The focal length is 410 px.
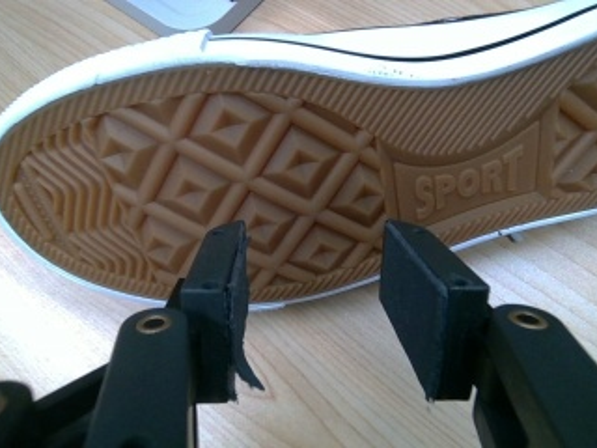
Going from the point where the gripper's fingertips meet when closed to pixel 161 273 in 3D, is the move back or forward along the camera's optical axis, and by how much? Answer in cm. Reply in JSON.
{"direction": "forward", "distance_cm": 2.4}

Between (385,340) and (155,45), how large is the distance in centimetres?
12.9

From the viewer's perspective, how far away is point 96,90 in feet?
0.347

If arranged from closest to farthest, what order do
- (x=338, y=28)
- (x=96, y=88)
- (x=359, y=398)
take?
(x=96, y=88)
(x=359, y=398)
(x=338, y=28)

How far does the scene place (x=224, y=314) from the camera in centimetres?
7.2

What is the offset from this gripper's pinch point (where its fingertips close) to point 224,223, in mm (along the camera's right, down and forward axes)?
(-27, -7, 15)

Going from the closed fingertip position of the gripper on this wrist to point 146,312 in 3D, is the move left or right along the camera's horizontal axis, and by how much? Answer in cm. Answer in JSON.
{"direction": "left", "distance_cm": 3.1}

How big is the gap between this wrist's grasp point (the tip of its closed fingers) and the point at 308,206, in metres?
0.019

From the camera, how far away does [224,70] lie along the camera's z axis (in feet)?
0.341

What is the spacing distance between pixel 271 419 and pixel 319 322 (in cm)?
4.0

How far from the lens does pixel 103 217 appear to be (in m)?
0.126

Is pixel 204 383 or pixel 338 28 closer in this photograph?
pixel 204 383

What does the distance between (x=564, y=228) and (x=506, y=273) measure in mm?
33

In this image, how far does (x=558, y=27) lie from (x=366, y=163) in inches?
2.63

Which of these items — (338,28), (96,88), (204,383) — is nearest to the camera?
(204,383)

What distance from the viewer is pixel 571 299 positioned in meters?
0.165

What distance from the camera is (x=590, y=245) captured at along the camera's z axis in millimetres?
172

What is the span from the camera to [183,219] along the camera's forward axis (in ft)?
0.412

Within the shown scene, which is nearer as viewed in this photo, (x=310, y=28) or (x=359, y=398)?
(x=359, y=398)

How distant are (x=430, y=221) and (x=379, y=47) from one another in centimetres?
5.8

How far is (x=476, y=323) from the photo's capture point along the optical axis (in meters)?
0.074

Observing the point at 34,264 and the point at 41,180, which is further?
the point at 34,264

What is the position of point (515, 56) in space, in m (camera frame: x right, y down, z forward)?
(0.061, -0.047, 0.116)

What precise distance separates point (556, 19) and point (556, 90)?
0.021 meters

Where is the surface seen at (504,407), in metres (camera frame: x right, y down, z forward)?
(0.034, 0.031, 0.069)

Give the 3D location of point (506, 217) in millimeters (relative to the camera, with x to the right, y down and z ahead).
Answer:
(71, -2, 142)

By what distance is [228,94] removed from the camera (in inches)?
4.24
